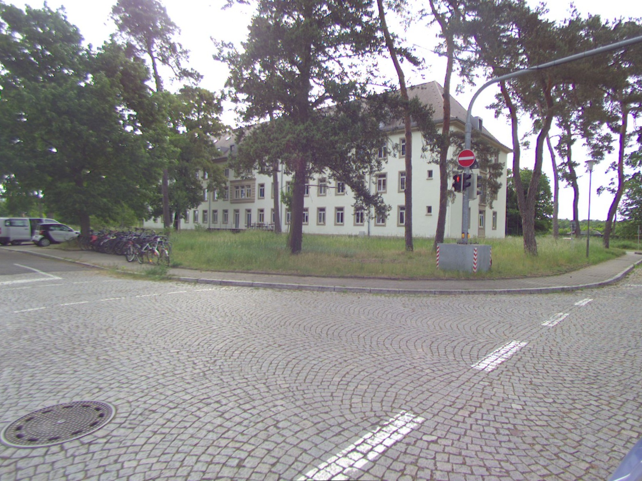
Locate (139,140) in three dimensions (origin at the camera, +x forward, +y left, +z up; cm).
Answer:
(2249, 1002, 532)

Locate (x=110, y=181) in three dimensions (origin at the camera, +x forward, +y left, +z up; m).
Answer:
(23.68, 12.24, 3.32)

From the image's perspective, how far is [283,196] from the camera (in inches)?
1215

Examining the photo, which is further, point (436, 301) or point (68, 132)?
point (68, 132)

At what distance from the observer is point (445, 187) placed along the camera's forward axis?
66.6 feet

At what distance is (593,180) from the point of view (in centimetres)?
2114

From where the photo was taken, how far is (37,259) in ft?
56.0

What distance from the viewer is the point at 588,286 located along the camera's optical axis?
12.0 m

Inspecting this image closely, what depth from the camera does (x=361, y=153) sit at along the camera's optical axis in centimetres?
1692

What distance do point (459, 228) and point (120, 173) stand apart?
29.9 meters

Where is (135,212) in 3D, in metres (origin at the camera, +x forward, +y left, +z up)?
(45.81, 20.86, 3.09)

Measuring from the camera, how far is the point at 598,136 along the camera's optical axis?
128 ft

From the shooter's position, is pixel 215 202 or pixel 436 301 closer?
pixel 436 301

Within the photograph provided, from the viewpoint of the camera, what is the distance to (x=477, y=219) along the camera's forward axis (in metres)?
42.7

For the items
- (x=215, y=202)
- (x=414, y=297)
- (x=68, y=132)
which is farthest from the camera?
(x=215, y=202)

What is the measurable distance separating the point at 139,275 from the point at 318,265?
5495 millimetres

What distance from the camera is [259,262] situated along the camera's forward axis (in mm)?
14378

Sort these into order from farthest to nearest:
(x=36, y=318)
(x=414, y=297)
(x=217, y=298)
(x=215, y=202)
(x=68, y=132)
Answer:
(x=215, y=202) → (x=68, y=132) → (x=414, y=297) → (x=217, y=298) → (x=36, y=318)

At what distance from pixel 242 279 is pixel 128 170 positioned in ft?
55.5

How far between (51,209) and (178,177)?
32674mm

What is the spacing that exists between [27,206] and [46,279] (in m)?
42.6

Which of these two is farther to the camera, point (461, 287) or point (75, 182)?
point (75, 182)

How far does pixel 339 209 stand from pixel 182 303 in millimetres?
41770
